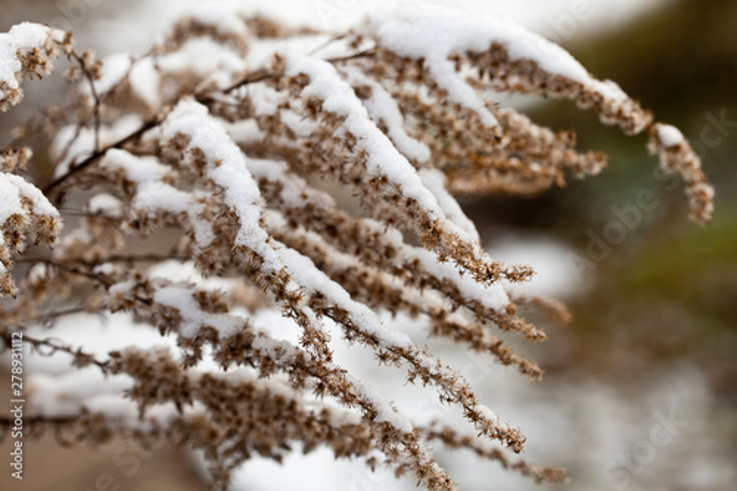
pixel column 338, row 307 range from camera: 0.253 m.
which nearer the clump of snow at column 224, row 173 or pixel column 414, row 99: The clump of snow at column 224, row 173.
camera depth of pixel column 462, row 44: 0.288 m.
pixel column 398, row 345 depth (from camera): 0.251 m.
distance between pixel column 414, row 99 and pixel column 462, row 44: 0.022 m.
